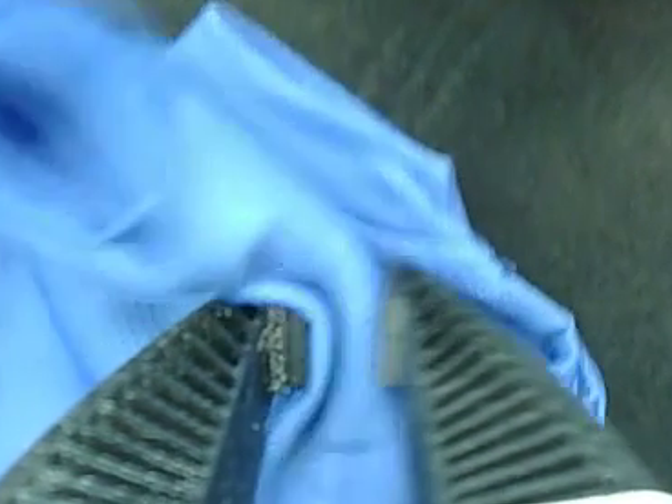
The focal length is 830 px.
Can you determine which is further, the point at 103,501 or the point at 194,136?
the point at 194,136

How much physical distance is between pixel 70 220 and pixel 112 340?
0.02m

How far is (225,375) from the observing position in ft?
0.36

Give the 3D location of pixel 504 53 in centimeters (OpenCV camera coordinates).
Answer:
(3.2, -3.8, 15.6)

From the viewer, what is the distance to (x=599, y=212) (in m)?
0.16

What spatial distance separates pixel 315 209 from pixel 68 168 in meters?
0.04

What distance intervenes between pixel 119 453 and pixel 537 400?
0.157ft

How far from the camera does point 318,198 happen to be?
129 millimetres

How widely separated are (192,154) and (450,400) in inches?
2.13

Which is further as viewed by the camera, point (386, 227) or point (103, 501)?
point (386, 227)

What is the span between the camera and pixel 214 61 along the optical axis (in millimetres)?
124

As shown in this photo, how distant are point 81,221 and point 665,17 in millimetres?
112

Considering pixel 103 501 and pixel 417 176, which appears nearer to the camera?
pixel 103 501

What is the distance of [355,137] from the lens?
125 mm

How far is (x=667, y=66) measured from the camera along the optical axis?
154 mm

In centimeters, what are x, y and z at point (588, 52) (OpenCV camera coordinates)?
(4.9, -3.8, 15.5)

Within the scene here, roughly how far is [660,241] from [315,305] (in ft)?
0.24

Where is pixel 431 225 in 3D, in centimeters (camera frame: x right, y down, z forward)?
(1.5, -0.4, 12.9)

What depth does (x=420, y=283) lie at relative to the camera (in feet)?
0.42

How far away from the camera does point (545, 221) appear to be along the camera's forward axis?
0.523ft

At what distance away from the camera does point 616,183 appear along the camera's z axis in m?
0.16
